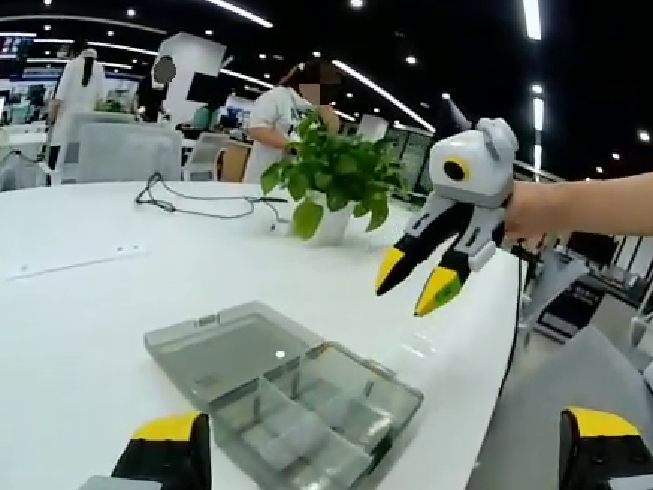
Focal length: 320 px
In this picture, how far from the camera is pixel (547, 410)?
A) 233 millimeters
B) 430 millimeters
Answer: A
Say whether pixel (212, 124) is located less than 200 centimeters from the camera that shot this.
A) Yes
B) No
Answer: B
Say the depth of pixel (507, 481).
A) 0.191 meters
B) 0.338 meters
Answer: A
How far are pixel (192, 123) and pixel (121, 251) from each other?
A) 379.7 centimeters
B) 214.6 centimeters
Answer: A
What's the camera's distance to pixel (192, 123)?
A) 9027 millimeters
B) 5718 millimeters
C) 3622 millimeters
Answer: C
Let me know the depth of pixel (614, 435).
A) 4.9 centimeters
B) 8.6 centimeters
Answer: A
